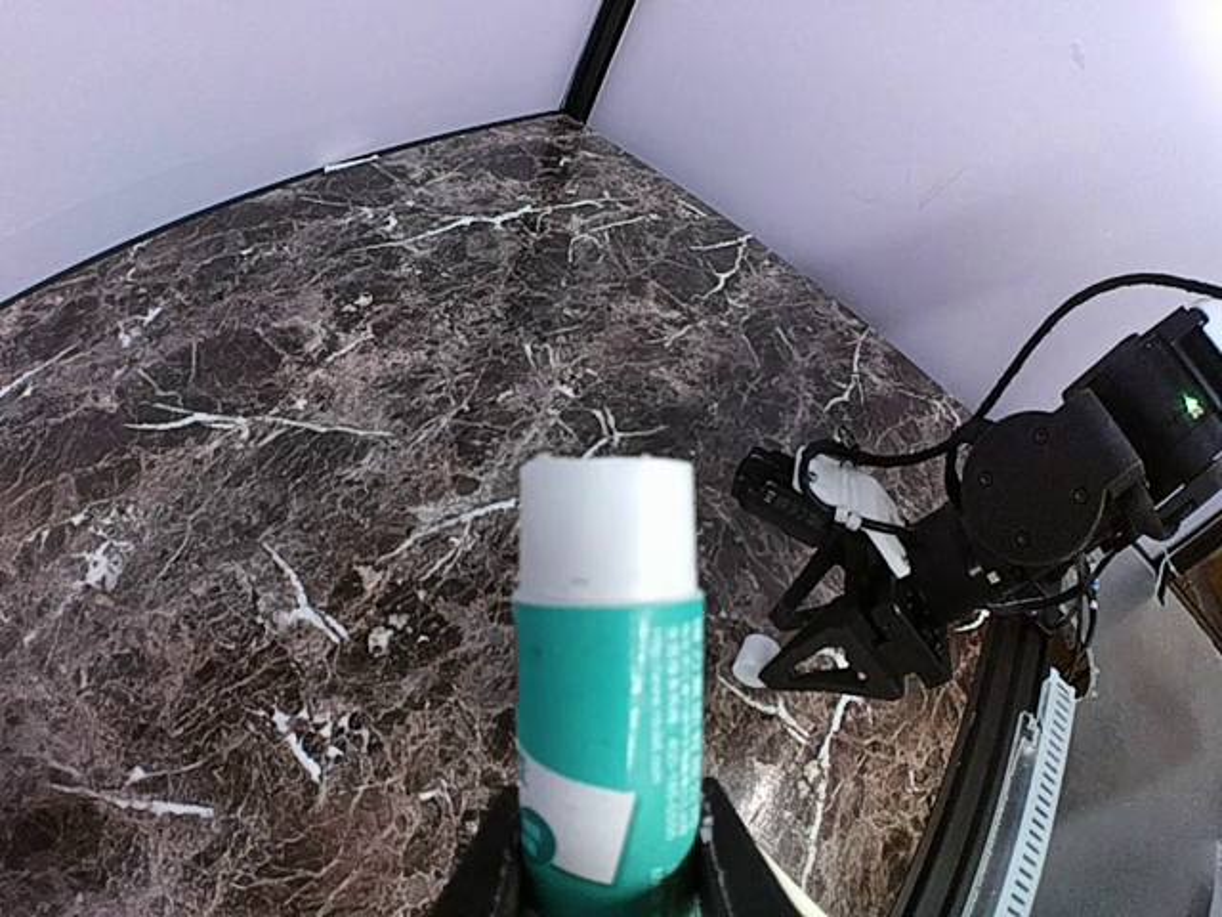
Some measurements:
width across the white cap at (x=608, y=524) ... 0.8 inches
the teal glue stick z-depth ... 2.8 inches
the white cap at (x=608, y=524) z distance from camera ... 2.9 inches
